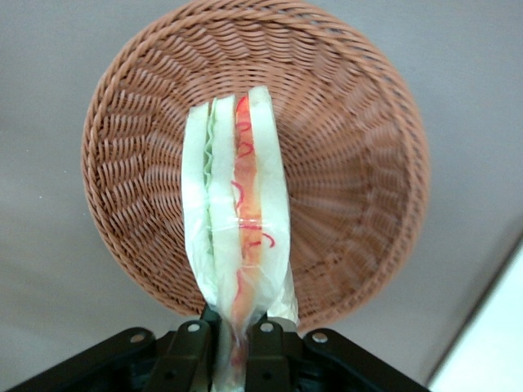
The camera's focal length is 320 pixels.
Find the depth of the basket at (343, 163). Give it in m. It's roughly 0.289 meters from the lens.
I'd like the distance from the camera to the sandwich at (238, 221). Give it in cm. Around 13.9 centimeters.
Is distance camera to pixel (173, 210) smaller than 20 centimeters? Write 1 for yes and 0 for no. 0
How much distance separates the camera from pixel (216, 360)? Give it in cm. 12.0 centimeters or so.
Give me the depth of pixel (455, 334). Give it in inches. 13.6 inches.
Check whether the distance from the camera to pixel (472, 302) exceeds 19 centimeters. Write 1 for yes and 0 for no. 1
